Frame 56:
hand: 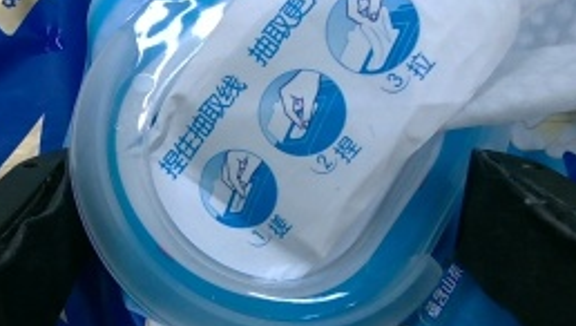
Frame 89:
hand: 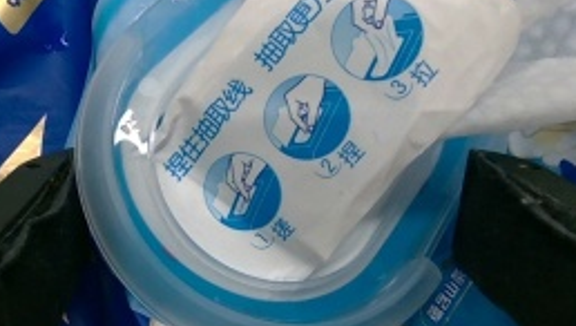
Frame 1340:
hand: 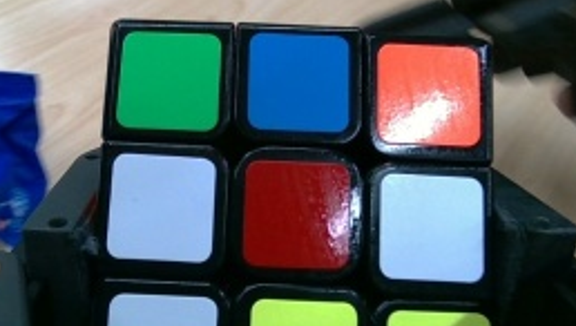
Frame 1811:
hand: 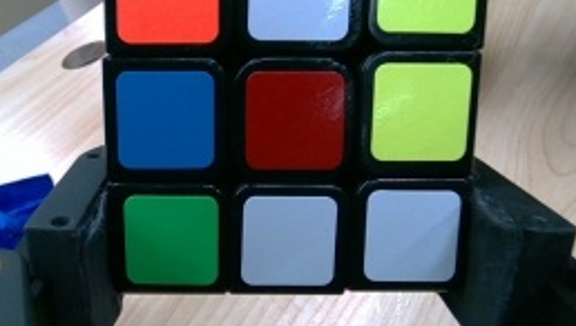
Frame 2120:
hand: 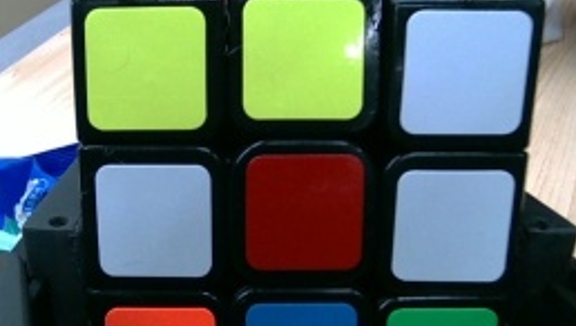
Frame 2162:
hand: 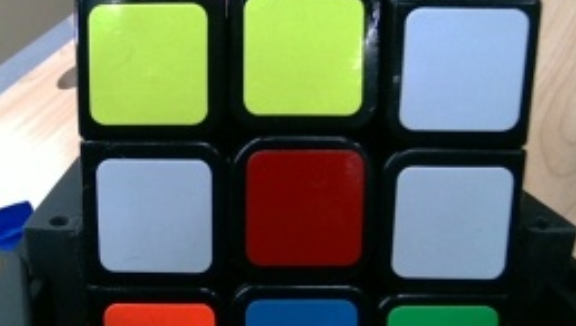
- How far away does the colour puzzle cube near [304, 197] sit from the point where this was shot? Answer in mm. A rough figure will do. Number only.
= 68
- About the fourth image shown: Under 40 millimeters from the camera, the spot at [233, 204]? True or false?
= false
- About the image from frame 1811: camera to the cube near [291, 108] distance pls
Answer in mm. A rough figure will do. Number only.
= 79
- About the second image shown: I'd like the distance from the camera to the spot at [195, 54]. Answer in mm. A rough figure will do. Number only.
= 87
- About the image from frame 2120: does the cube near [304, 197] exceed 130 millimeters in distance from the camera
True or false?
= false
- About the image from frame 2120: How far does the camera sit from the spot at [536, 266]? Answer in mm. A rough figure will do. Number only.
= 78
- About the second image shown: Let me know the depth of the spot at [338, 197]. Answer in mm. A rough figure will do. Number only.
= 87
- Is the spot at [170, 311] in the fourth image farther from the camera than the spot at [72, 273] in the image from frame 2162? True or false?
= true
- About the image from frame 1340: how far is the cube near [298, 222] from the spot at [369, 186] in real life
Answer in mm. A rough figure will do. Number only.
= 12
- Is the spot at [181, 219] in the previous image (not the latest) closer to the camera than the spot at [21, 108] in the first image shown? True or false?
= true
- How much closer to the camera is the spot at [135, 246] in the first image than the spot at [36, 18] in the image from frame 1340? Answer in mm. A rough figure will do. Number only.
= 236
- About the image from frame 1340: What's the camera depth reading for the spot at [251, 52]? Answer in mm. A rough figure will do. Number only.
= 79
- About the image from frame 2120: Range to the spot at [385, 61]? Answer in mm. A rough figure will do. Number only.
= 68
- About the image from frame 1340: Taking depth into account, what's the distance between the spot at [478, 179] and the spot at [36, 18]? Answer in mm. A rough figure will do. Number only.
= 335
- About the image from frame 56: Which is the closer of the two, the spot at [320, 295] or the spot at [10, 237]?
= spot at [10, 237]
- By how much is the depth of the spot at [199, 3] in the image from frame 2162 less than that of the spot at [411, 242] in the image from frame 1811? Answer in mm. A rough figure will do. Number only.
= 22
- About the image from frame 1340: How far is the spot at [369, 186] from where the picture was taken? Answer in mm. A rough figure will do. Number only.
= 77
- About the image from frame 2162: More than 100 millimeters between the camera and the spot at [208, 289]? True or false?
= false
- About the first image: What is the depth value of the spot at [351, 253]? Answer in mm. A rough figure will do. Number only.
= 91
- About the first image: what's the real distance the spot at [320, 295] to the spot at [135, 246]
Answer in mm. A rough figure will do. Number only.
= 35
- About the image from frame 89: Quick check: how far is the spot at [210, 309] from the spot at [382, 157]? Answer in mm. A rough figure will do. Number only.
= 40
